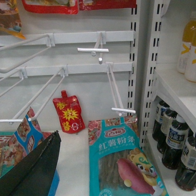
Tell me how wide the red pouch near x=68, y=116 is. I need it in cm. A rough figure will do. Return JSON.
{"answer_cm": 9}

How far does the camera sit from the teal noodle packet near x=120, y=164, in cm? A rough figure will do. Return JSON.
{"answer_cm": 47}

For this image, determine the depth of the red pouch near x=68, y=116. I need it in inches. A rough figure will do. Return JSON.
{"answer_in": 25}

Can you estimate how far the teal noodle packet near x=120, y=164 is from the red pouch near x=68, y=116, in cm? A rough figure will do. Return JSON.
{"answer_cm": 28}

